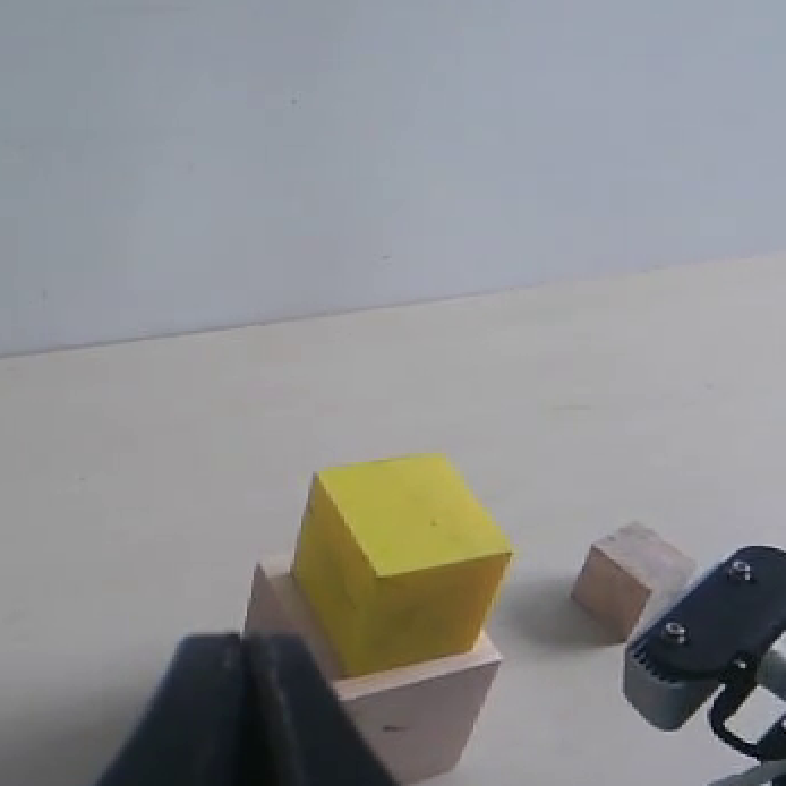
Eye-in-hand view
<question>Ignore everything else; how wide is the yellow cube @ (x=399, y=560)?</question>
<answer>approximately 9.0 centimeters</answer>
